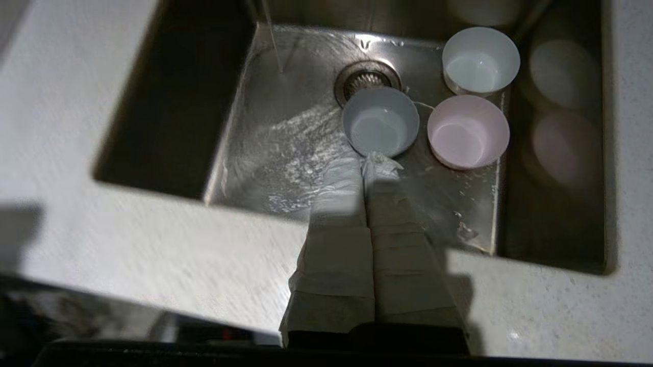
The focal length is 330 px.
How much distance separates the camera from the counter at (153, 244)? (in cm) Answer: About 30.6 cm
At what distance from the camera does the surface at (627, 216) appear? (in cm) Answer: About 29.1 cm
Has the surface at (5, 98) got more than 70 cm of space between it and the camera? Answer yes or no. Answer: No
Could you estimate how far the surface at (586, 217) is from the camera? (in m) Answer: About 0.331 m
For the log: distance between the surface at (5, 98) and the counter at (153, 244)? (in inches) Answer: About 10.1 in
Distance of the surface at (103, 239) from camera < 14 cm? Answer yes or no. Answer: No
